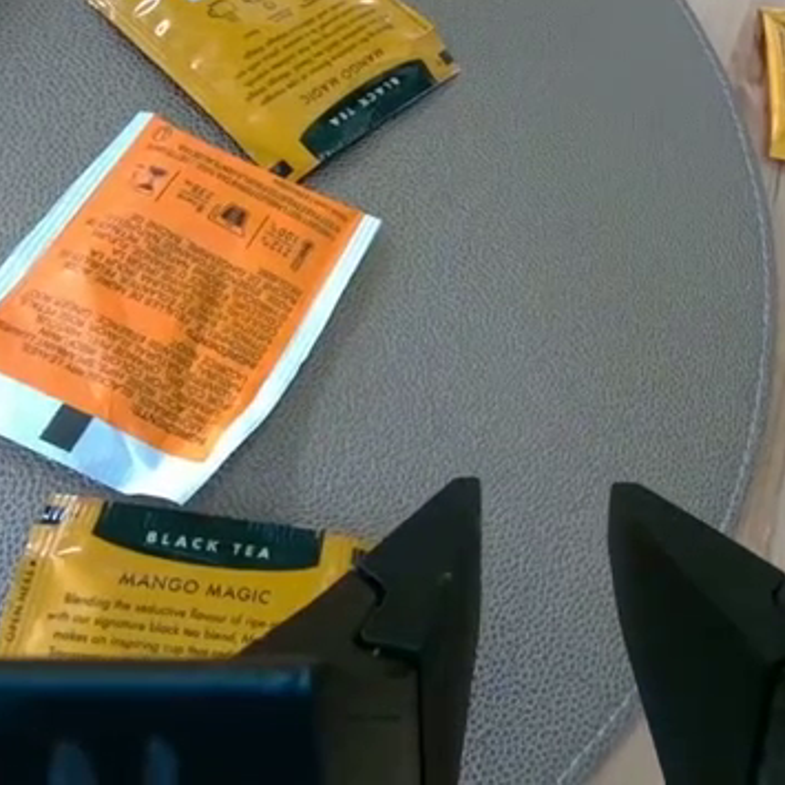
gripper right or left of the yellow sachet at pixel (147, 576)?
Right
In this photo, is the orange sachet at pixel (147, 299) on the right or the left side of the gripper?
Left
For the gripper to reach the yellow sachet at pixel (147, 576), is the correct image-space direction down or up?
Down
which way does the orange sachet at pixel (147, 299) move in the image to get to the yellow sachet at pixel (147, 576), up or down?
Down
